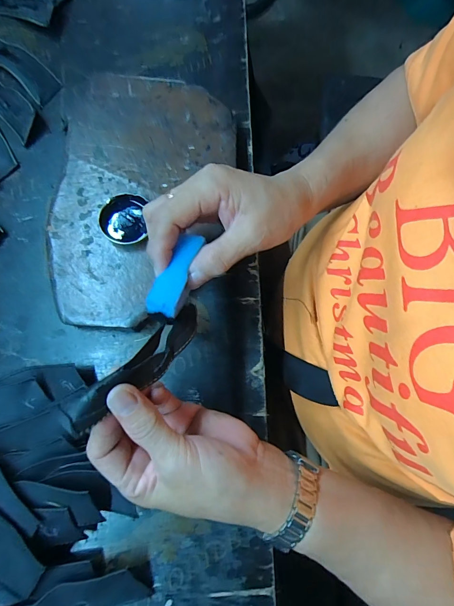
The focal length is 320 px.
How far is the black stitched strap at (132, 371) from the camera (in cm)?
20.6
